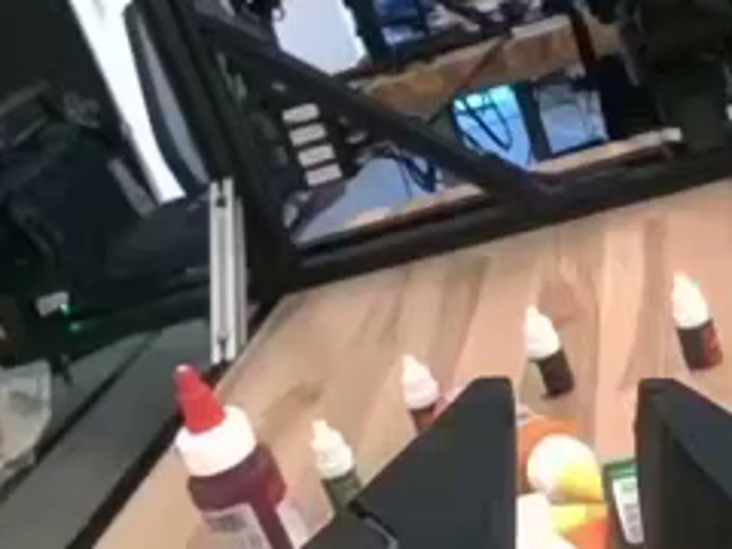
### In this picture, how far from the camera is the point at (x=324, y=404) (centimeters)? Number only.
61.0

### Depth reading at the point at (x=684, y=65) (centimeters)? Number only.
70.0

### Work out how far the point at (x=120, y=215) is from the point at (x=605, y=312). Give it in centimeters. Number only.
53.8

### Is the point at (x=462, y=279) in excess of 200 cm from the lens?
no

